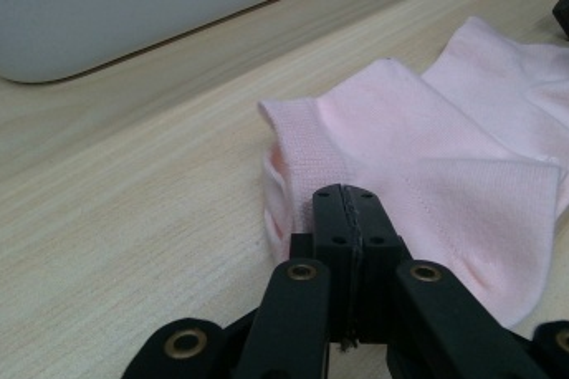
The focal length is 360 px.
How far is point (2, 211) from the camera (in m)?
0.122
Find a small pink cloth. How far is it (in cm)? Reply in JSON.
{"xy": [475, 141], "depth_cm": 12.4}
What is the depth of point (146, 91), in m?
0.158
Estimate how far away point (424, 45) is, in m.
0.188
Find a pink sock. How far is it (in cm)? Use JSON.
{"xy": [377, 136], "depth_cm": 12.5}
